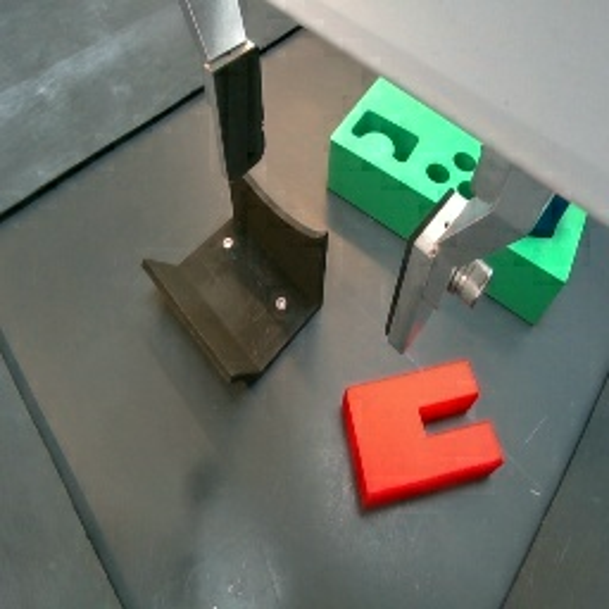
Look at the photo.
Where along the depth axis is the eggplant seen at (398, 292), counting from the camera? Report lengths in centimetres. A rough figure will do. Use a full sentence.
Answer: I can't answer that: there isn't an eggplant in the photo.
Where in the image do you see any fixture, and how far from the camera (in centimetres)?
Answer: (241, 291), 34 centimetres
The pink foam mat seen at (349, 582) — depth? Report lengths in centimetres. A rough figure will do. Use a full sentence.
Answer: This image doesn't seem to have a pink foam mat in it.
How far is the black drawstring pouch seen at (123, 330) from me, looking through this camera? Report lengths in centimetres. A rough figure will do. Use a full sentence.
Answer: I don't see a black drawstring pouch.
